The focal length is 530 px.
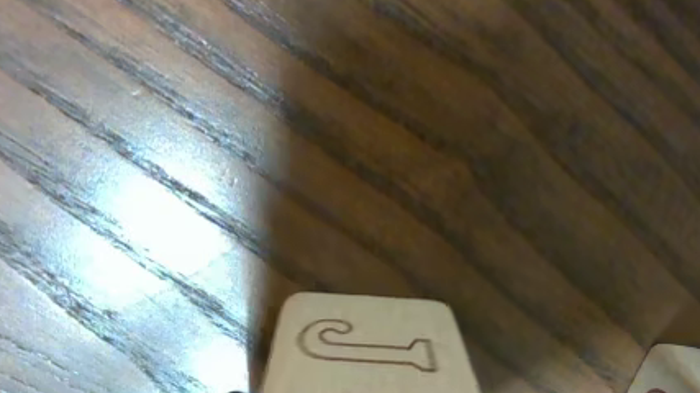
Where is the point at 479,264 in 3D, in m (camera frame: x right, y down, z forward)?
(0.022, 0.012, 0.091)

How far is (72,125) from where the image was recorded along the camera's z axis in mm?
84

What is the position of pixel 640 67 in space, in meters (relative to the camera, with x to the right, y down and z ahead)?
(0.044, -0.019, 0.081)

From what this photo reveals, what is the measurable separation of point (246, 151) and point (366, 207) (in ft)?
0.070

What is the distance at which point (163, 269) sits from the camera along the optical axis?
3.60 inches

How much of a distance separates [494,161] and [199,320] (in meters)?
0.058

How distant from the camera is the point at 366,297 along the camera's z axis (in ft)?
0.304

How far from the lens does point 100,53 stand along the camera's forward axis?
8.1 centimetres

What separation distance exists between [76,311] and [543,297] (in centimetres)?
8.4

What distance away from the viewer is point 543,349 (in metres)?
0.096

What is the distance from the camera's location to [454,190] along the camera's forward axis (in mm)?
87

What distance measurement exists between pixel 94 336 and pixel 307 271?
0.042 meters

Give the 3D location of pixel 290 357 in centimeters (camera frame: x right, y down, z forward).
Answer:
(-0.9, 2.3, 7.6)

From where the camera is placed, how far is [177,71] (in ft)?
0.268

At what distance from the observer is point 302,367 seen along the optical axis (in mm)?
74

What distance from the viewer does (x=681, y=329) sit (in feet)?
0.311

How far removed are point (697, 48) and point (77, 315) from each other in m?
0.111

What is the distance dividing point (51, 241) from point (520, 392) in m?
0.089
